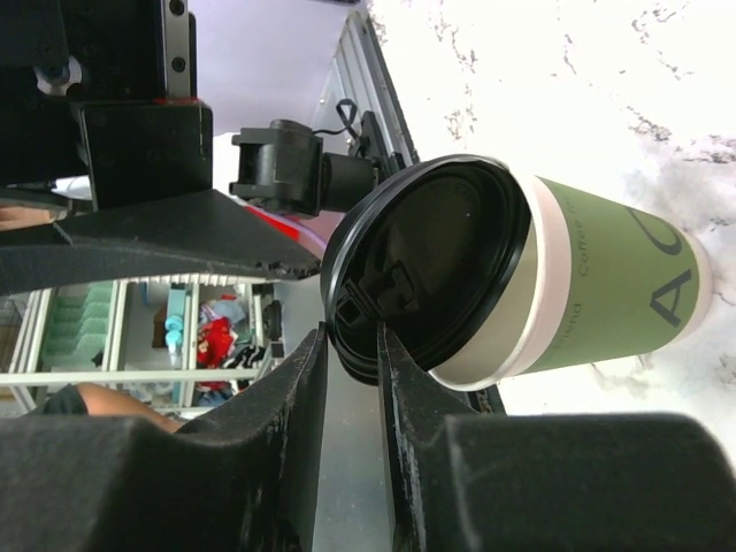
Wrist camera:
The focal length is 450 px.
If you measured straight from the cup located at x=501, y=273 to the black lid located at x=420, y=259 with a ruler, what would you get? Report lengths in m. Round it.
Estimated: 0.03 m.

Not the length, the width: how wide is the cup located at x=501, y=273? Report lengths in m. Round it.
Probably around 0.07 m.

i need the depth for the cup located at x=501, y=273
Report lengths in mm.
About 166 mm.

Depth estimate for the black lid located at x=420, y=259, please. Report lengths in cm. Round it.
Its depth is about 16 cm.

